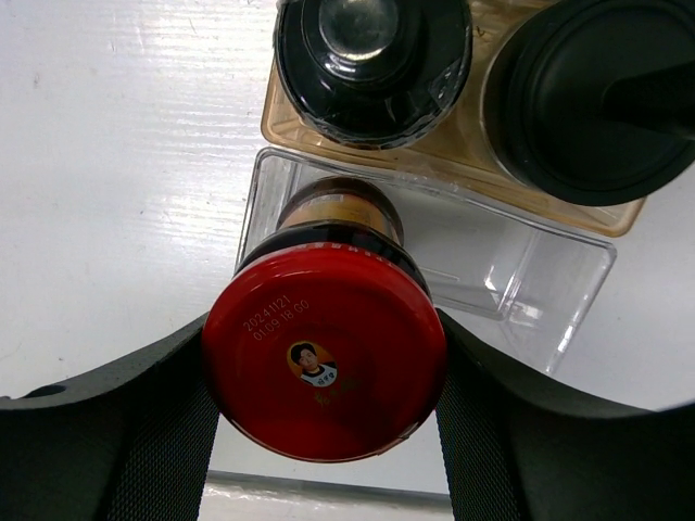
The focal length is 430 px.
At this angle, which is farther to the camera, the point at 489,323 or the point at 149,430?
the point at 489,323

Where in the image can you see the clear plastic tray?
(521, 282)

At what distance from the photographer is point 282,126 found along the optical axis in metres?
0.167

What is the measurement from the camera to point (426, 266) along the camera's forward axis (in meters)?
0.250

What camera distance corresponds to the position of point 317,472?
1.030 ft

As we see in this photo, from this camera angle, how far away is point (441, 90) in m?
0.116

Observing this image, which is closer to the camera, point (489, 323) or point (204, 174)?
point (204, 174)

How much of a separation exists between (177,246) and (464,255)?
6.73 inches

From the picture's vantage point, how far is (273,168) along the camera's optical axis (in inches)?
9.31

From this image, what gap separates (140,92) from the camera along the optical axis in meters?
0.227

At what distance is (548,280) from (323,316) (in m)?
0.194

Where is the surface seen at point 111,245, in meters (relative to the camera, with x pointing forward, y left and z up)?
(0.260, 0.145, 0.011)

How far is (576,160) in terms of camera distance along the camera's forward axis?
0.120m

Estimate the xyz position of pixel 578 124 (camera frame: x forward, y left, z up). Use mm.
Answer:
(116, -64, 38)

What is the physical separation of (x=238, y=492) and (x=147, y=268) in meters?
0.187

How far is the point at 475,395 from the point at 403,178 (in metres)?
0.118

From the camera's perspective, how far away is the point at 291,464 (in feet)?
1.026

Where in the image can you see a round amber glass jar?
(327, 338)

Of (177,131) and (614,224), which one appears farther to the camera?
(177,131)
